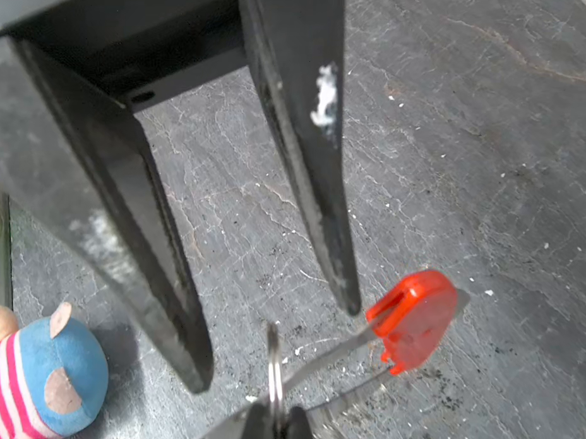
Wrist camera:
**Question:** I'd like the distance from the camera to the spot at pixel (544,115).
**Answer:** 44.6 cm

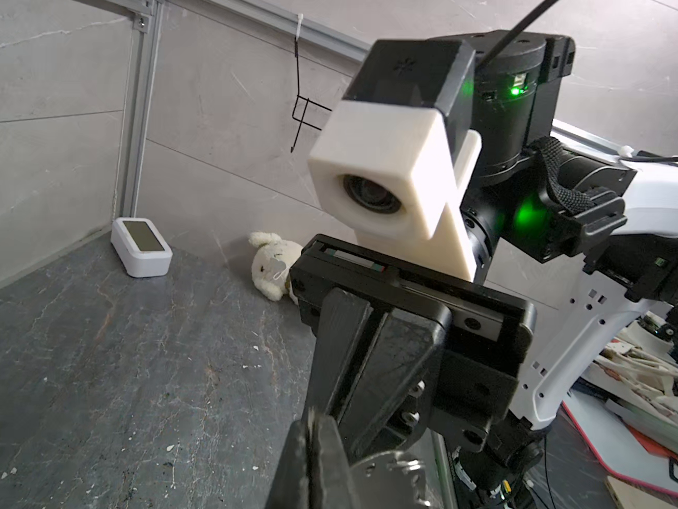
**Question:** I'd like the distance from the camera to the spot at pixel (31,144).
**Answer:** 48.5 cm

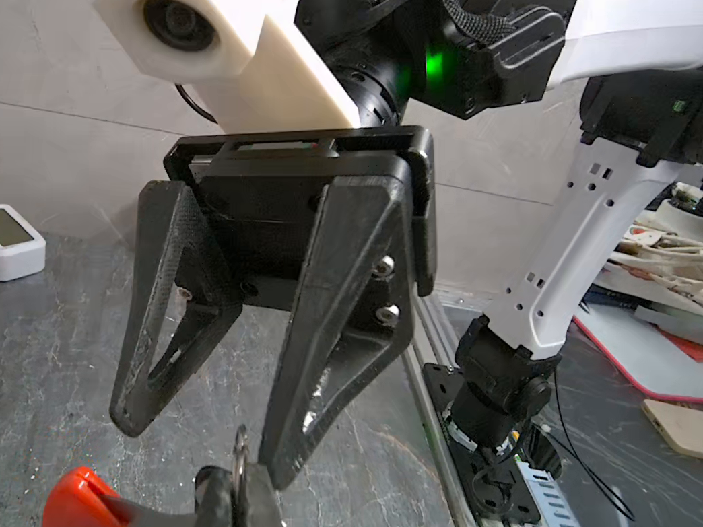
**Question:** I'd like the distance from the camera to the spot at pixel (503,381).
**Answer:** 51.6 cm

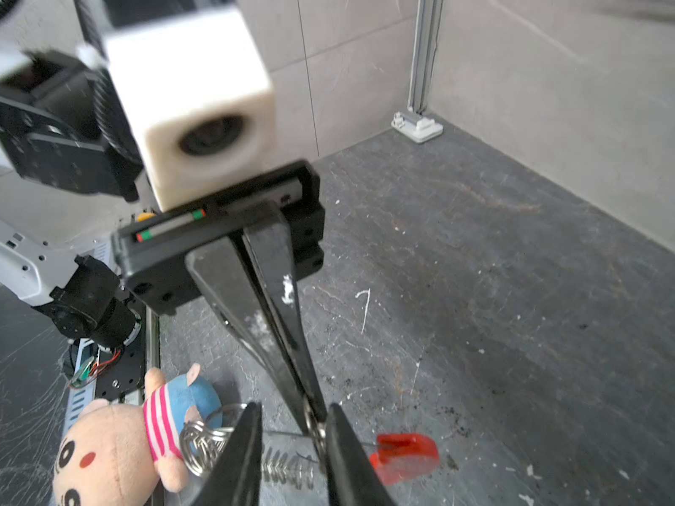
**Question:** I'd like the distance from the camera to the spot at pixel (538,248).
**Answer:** 46.9 cm

